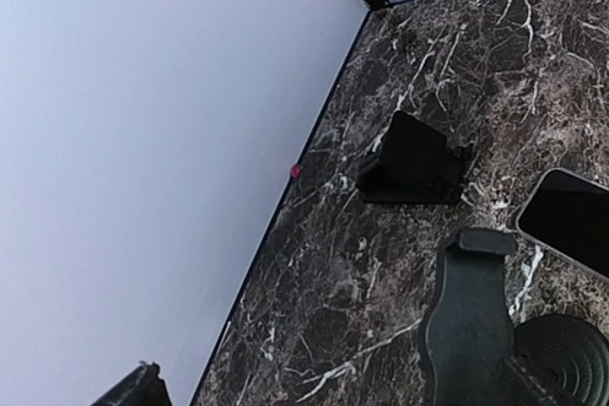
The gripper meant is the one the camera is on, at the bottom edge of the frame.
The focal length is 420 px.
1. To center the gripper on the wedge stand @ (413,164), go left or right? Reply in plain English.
The answer is right.
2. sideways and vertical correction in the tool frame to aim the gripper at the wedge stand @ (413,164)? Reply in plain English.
It's 8.7 centimetres to the right and 8.2 centimetres down.
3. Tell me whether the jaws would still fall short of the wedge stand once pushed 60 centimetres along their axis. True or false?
False.
